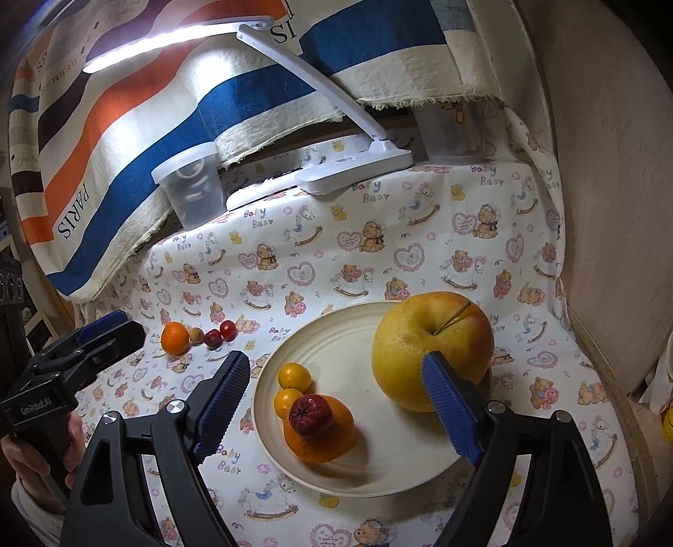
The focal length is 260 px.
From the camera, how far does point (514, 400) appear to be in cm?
16.2

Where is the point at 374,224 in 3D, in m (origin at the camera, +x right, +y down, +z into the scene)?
(0.041, -0.064, 0.274)

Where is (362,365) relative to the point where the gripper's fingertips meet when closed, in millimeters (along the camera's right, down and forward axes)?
(23, 40, 102)

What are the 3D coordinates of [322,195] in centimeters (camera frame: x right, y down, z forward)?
(-1.5, -9.2, 25.6)

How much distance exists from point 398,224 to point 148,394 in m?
0.385

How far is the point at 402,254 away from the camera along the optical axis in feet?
0.947

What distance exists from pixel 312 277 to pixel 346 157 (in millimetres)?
153

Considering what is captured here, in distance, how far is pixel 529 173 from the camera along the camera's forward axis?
21.3 cm

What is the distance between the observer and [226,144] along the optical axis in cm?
28.8

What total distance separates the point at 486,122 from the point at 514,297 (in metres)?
0.221

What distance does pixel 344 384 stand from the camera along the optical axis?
0.218 metres

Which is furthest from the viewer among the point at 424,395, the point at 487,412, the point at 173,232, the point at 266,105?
the point at 173,232

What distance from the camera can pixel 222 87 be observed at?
0.231m

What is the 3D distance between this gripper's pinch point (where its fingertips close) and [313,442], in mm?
64

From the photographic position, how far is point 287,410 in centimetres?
18.3

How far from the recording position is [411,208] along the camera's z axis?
0.850ft

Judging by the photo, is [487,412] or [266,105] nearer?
[487,412]

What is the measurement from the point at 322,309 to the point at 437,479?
0.237 m

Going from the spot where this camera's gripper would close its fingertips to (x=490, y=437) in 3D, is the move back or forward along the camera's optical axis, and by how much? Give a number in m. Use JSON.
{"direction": "back", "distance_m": 0.071}

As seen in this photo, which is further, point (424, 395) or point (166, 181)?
point (166, 181)

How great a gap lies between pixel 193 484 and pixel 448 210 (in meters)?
0.292

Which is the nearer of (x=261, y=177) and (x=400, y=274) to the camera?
(x=400, y=274)

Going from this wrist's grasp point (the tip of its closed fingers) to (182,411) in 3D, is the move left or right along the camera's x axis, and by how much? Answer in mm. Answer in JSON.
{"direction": "left", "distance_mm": 50}

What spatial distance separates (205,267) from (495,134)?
435 mm

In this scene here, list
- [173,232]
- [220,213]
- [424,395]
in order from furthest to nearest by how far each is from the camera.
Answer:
1. [173,232]
2. [220,213]
3. [424,395]

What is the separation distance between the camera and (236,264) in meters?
0.324

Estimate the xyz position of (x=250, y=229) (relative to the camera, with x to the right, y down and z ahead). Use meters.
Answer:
(-0.104, -0.065, 0.294)
